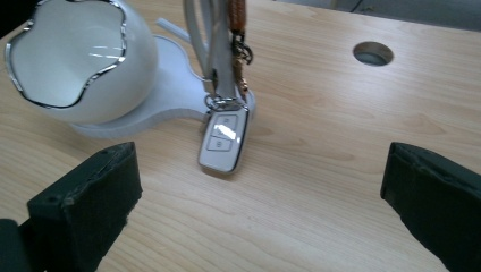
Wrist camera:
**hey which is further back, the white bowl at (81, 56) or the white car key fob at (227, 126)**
The white bowl

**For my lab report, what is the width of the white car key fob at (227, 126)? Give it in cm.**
3.7cm

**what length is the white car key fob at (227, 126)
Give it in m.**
0.057m

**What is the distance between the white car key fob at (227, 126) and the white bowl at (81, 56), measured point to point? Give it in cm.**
19.6cm

